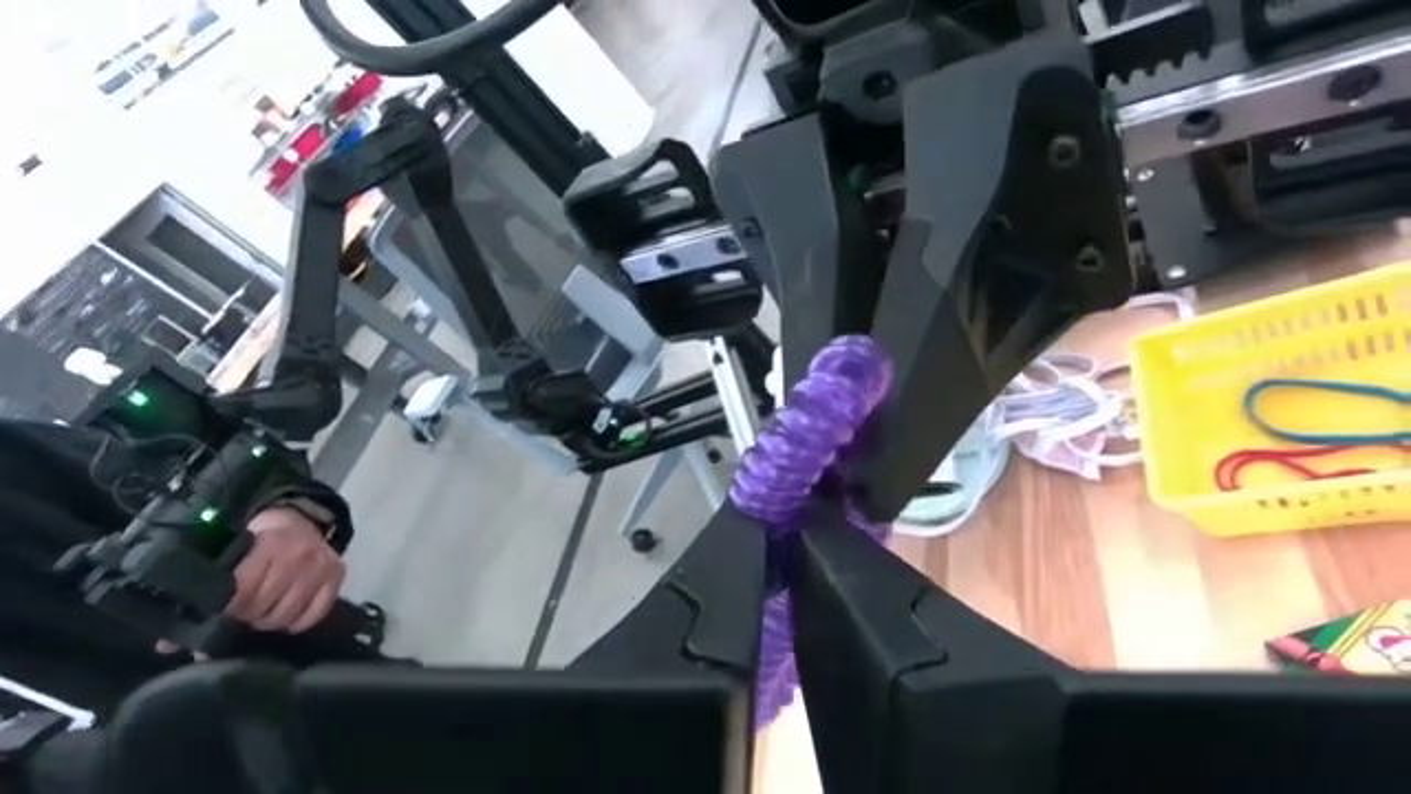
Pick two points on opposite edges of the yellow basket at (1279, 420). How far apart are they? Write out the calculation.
Physical span ~ 11.5 cm
Opposite edges: (1269, 299), (1291, 527)
Span in the image = sqrt((1291 - 1269)**2 + (527 - 299)**2) = 229 px
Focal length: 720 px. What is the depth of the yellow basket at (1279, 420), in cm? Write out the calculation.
Depth = focal length * physical span / span in the image = 720 * 11.5 / 229 = 36.2 cm
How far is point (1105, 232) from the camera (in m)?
0.133
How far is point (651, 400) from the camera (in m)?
0.783
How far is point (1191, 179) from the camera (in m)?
0.471
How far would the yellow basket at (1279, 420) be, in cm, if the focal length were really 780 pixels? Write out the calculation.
Depth = focal length * physical span / span in the image = 780 * 11.5 / 229 = 39.2 cm
